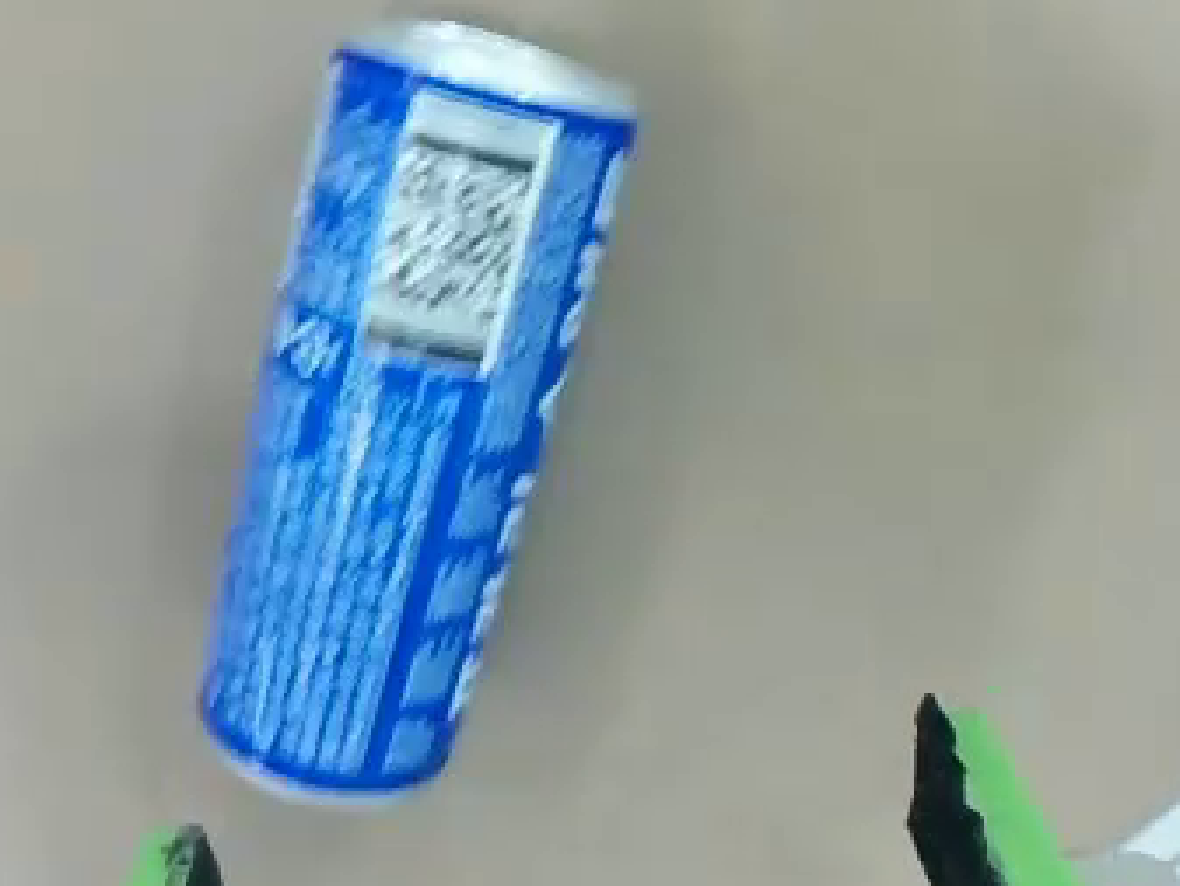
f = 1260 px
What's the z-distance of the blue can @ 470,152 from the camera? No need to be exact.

8 in.

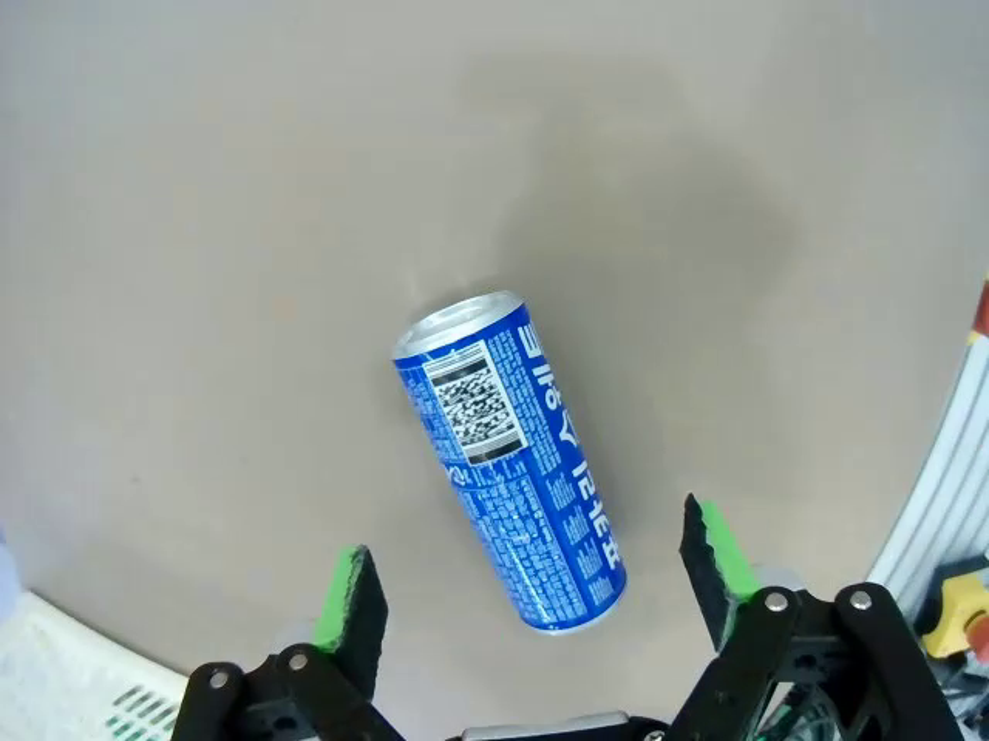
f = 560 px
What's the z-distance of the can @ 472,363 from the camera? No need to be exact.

7 in.

